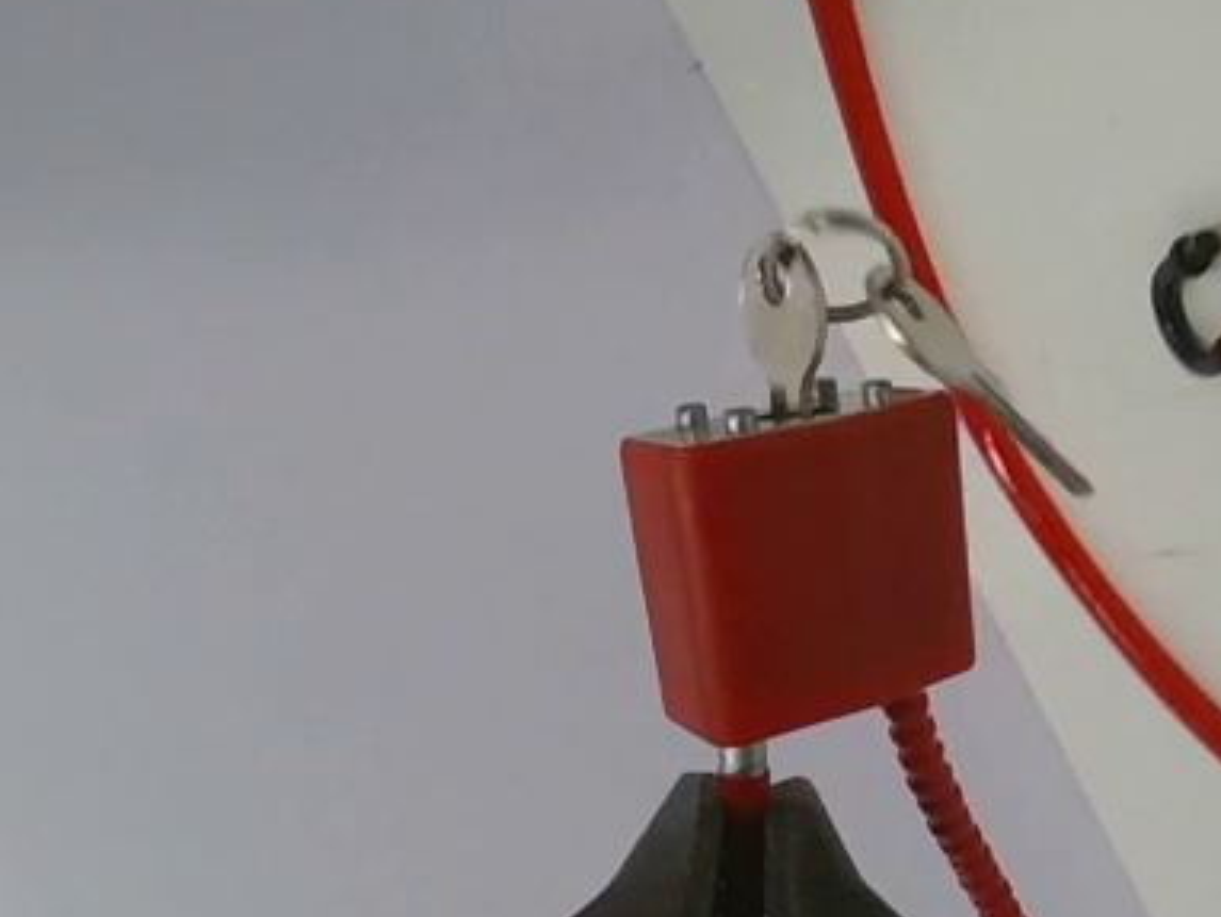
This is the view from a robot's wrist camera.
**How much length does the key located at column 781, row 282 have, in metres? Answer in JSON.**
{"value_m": 0.017}

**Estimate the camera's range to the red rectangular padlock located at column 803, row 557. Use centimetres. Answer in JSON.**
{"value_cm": 12.1}

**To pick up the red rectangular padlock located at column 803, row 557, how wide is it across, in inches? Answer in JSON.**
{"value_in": 1.3}

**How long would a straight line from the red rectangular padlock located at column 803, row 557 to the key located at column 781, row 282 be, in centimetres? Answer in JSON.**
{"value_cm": 2.7}

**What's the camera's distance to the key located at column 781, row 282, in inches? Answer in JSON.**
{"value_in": 4.7}

